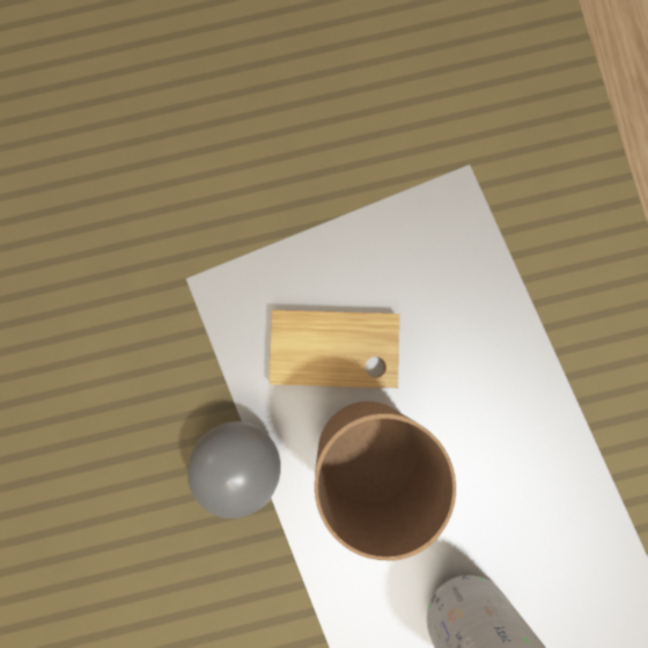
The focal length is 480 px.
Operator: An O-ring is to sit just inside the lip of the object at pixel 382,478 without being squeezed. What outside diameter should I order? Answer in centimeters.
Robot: 7.7
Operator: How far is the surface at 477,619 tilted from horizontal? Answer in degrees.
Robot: 90
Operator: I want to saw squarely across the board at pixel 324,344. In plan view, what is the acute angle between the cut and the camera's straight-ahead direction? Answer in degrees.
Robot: 2
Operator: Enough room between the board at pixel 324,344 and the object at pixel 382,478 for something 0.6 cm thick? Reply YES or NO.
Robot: YES
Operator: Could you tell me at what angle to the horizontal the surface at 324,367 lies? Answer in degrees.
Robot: 0
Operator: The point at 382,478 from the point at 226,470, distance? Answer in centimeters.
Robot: 12.8
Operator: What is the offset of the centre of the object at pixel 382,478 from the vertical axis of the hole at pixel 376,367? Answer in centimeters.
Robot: 6.7
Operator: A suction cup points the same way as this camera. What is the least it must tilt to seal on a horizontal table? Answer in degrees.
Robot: 5
